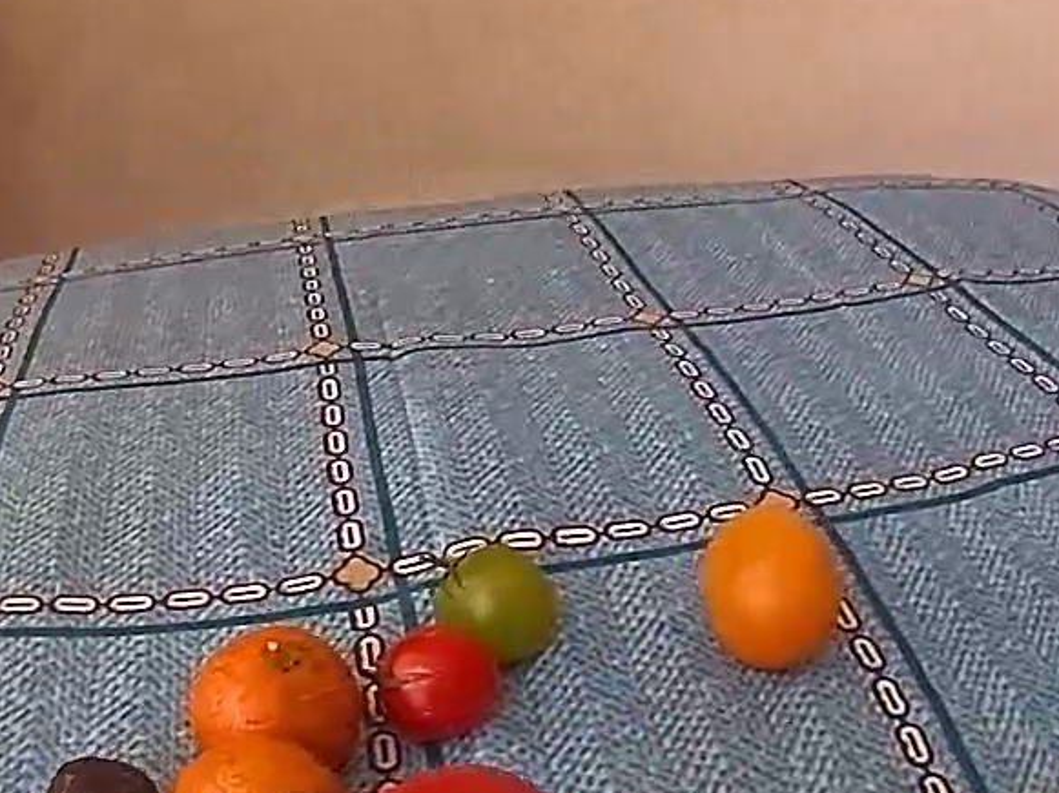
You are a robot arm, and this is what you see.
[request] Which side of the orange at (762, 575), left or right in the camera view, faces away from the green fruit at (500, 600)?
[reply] right
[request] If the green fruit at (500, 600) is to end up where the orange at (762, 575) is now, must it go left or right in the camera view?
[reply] right
